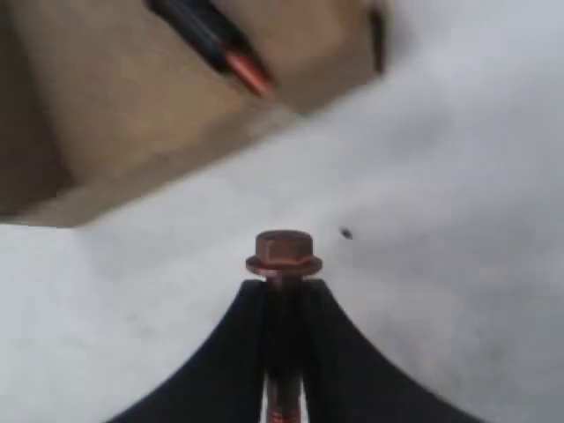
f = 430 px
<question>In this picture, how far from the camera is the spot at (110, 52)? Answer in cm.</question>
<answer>19.7</answer>
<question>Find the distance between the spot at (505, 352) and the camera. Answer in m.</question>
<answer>0.149</answer>
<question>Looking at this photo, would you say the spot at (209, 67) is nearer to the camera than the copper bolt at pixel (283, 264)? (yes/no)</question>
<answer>No</answer>
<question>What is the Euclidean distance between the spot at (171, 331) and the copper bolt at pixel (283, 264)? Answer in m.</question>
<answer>0.092</answer>
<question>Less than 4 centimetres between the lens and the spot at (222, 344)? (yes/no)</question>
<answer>No</answer>
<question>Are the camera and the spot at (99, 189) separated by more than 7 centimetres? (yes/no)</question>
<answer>Yes</answer>
